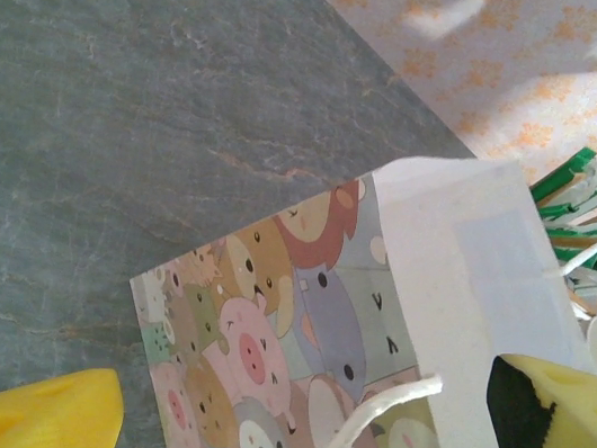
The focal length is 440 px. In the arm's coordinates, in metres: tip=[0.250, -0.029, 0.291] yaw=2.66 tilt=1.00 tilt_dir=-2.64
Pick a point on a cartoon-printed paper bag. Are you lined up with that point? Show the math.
Cartoon-printed paper bag: at (306, 348)
Where the gripper would land, going straight down: (39, 370)
Offset right in the picture ≈ 0.061 m
Offset up in the picture ≈ 0.009 m
Picture right, in the arm's axes = (cos(yaw), sin(yaw)) = (cos(2.66), sin(2.66)) = (-0.886, 0.463)
Picture up, in the arm's axes = (-sin(yaw), cos(yaw)) = (-0.463, -0.886)
Move = offset right × picture right + offset up × picture up = 0.061 × (-0.886, 0.463) + 0.009 × (-0.463, -0.886) = (-0.058, 0.020) m
Goal = tip + move = (0.250, -0.029) + (-0.058, 0.020) = (0.192, -0.009) m
Distance to move = √((-0.058)² + 0.020²) = 0.061 m
Lined up (within 0.02 m)? 0.061 ≥ 0.02, so no
